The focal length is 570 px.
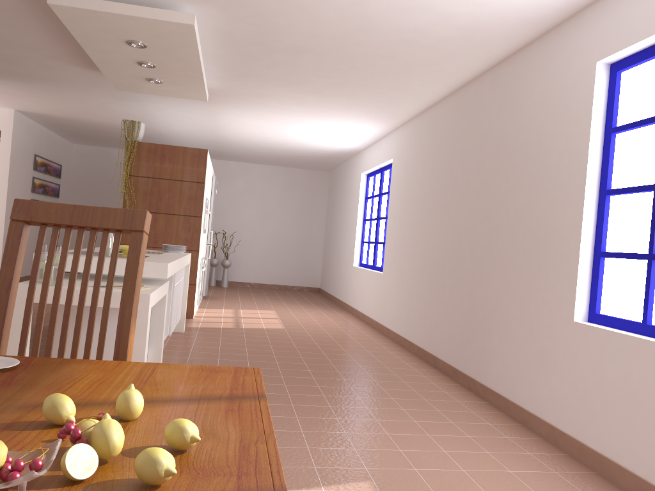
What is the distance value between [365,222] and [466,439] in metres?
5.74

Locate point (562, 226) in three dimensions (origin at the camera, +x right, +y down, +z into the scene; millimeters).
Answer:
(1371, -114, 3307)

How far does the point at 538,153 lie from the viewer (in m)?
3.65

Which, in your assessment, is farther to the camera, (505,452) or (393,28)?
(393,28)

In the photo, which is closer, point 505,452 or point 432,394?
point 505,452

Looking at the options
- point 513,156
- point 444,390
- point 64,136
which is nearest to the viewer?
point 513,156

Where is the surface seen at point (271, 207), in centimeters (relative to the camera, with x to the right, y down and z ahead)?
(-113, -77, 1150)

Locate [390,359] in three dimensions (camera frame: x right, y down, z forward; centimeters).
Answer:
(58, 106, 524)

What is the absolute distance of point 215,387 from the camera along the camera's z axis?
103 cm

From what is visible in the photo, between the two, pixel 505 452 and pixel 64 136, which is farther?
pixel 64 136

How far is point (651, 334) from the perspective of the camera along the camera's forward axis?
105 inches

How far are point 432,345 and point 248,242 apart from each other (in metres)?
6.83

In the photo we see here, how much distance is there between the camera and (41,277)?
10.7 feet

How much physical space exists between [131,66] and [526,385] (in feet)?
12.9

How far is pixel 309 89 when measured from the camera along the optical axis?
5531 mm

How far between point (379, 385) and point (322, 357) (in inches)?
38.6

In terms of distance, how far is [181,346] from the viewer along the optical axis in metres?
5.02

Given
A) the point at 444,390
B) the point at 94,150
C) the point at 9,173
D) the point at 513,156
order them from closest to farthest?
the point at 513,156
the point at 444,390
the point at 9,173
the point at 94,150

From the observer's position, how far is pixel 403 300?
20.1 ft

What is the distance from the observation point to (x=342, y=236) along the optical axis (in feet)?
32.1

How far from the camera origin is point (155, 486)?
61 cm

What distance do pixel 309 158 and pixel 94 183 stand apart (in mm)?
4255

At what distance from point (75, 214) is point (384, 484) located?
1.76 m
